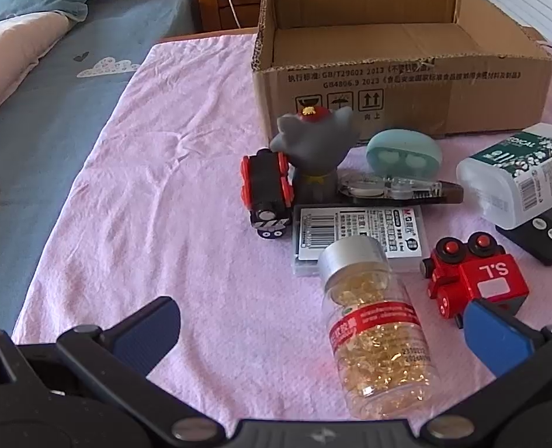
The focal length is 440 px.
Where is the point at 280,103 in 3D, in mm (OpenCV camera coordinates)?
(3, -90, 318)

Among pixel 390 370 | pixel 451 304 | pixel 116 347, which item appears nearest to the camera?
pixel 116 347

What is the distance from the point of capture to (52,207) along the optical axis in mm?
464

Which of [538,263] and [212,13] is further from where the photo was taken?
[212,13]

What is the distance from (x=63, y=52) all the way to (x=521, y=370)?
955mm

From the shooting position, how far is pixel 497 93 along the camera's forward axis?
1.011 ft

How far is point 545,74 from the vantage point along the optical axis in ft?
0.960

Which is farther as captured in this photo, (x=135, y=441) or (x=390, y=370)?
(x=390, y=370)

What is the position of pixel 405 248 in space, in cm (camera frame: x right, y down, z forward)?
(8.0, 1.6, 26.3)

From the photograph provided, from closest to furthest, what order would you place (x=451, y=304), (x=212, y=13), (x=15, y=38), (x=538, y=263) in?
(x=451, y=304), (x=538, y=263), (x=15, y=38), (x=212, y=13)

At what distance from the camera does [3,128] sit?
0.606m

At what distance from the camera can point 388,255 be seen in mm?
261

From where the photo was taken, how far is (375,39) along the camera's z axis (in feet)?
1.525

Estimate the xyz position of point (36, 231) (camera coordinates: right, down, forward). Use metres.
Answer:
(-0.272, 0.012, 0.440)

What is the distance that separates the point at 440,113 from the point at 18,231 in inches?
18.05

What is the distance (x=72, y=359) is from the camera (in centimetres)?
8.4

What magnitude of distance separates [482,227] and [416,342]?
0.411ft

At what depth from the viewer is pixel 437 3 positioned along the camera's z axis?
473mm

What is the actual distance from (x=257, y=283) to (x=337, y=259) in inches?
2.43

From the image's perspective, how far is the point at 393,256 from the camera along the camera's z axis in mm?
260

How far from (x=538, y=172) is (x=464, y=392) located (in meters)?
0.140

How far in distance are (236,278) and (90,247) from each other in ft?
0.396

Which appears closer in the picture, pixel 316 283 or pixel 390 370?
pixel 390 370
